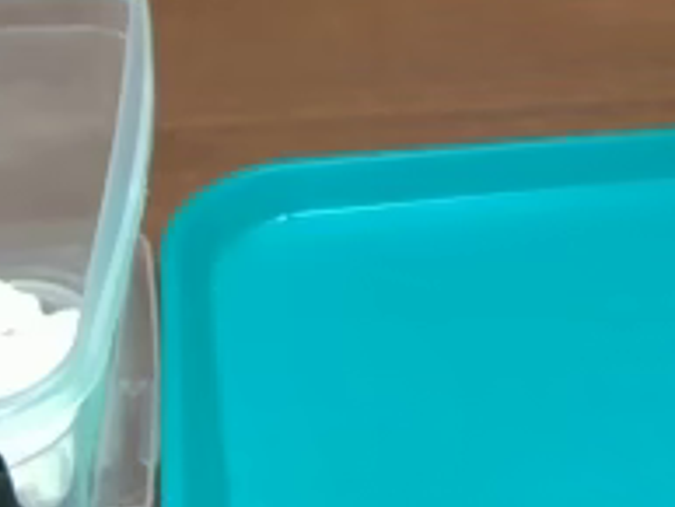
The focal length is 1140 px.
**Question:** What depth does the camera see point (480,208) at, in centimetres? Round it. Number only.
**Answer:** 42

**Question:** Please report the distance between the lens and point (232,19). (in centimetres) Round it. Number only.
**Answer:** 55

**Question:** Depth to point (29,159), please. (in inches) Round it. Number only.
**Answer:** 15

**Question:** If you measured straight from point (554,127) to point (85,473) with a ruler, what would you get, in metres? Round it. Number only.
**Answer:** 0.30

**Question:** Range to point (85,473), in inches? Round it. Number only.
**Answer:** 9

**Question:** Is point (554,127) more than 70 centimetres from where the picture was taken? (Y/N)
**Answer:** N

